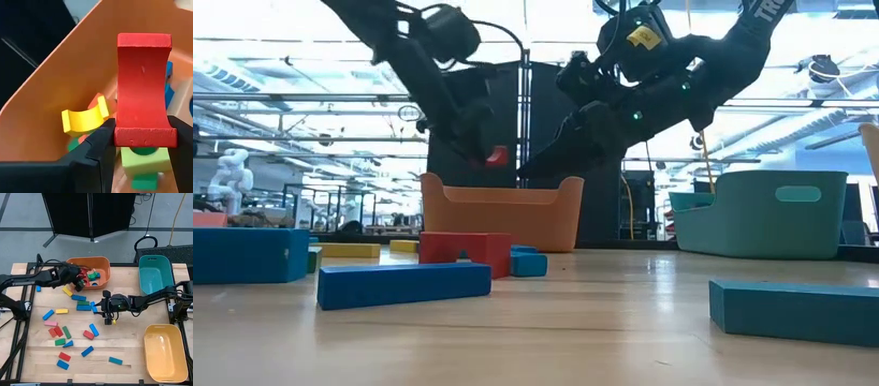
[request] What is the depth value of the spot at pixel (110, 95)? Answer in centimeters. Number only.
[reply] 28
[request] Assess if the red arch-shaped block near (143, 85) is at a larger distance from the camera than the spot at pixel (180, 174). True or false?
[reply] true
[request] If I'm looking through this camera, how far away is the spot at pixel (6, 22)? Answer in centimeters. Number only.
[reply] 110
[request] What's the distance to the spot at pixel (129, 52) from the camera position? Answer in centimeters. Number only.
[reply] 9
